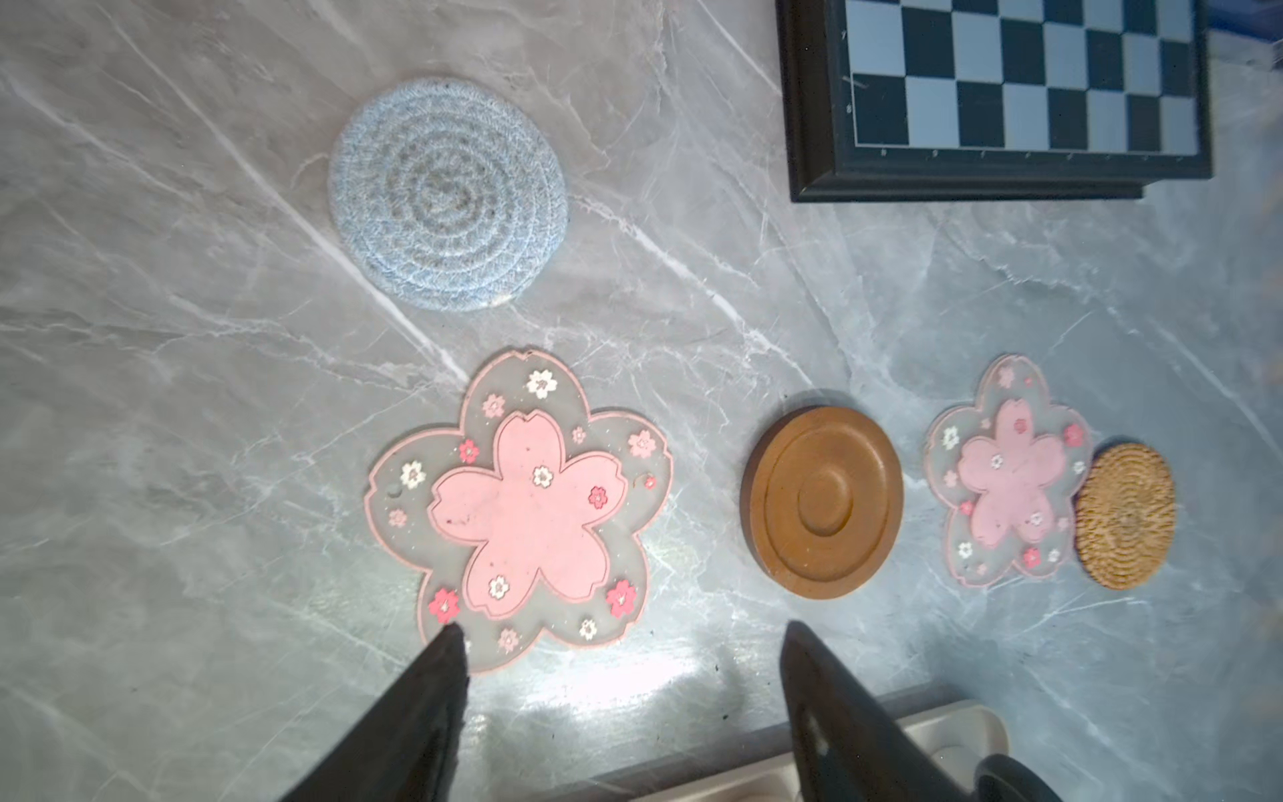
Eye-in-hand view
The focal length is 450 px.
I'm curious how wide the grey-blue knitted round coaster at pixel x=448, y=185 is. No need to be exact. Use a full sentence.
Answer:
The true width of the grey-blue knitted round coaster at pixel x=448, y=185 is 0.11 m.
I want to know how far the pink flower coaster at pixel x=514, y=502 is from the grey-blue knitted round coaster at pixel x=448, y=185. No need to be exact. Use a full sentence.
Answer:
Taking depth into account, the pink flower coaster at pixel x=514, y=502 and the grey-blue knitted round coaster at pixel x=448, y=185 are 0.15 m apart.
